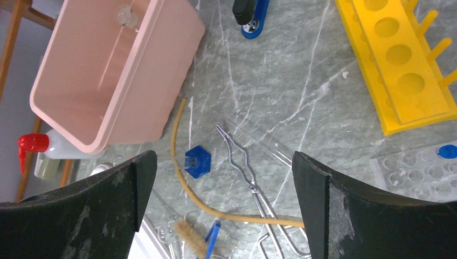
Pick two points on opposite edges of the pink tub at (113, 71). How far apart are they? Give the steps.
Real size: about 23.1 cm
Edge pixels: (49, 43), (178, 92)
Size in pixels = sqrt((178 - 49)^2 + (92 - 43)^2) = 138 px
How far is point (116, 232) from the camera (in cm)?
9.9
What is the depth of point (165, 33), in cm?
34.4
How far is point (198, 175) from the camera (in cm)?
40.7
